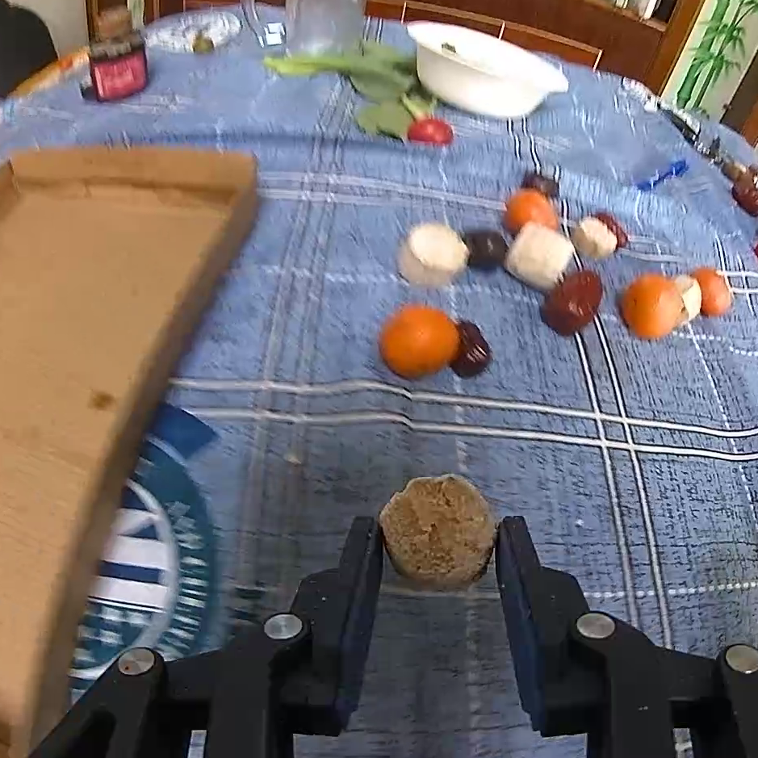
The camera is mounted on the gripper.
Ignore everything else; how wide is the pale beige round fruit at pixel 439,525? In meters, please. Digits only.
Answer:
0.026
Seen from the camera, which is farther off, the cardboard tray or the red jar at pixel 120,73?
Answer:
red jar
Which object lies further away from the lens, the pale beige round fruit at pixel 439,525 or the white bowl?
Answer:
white bowl
